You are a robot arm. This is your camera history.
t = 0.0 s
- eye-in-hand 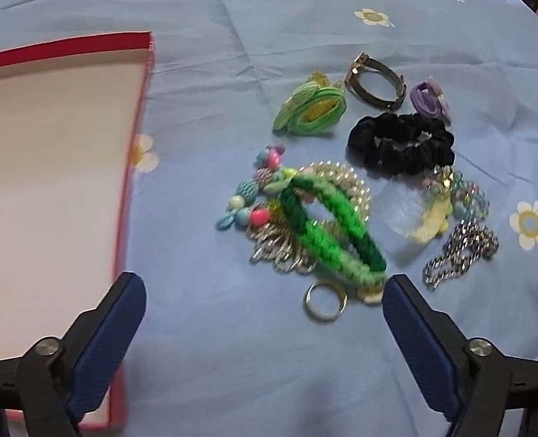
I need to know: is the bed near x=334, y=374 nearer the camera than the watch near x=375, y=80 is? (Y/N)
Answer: Y
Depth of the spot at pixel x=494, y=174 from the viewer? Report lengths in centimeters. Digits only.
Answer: 25.3
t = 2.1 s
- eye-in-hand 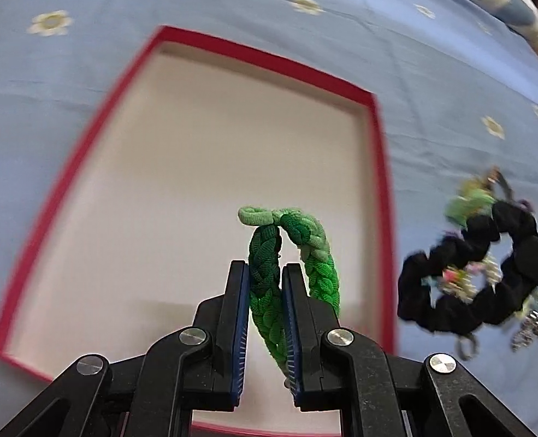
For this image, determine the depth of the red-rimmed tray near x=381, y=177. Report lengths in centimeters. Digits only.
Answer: 25.4
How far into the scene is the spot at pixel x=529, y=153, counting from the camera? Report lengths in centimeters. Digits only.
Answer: 43.1
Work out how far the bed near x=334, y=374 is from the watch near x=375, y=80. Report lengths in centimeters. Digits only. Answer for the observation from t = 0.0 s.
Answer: 25.8
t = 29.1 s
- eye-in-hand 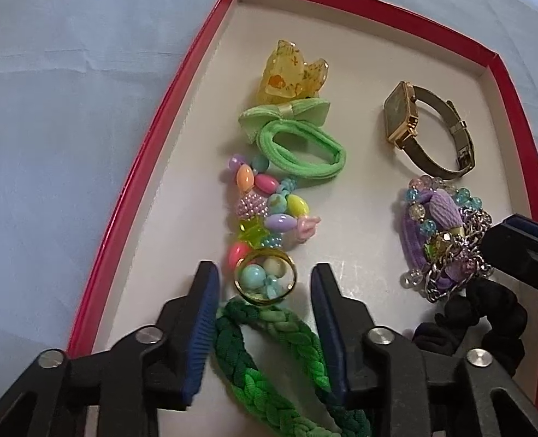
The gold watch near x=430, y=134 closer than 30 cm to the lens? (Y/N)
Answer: Y
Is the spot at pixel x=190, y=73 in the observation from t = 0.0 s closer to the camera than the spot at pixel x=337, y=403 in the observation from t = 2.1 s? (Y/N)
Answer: N
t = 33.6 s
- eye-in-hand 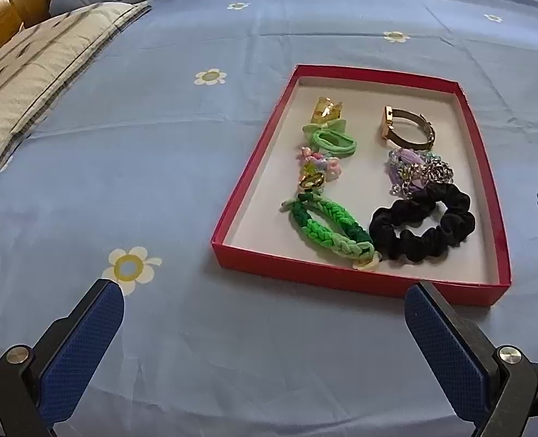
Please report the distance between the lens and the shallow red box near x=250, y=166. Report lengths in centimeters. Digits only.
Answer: 28.1
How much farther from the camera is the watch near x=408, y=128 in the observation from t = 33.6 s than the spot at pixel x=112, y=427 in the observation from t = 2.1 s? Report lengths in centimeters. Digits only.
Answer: 27.3
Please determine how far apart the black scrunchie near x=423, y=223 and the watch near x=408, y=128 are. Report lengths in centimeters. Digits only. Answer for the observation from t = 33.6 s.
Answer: 13.5
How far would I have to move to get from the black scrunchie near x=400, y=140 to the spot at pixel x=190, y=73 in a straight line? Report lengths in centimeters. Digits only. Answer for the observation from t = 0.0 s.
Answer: 18.0
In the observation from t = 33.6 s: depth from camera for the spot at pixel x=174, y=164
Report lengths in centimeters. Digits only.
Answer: 32.8
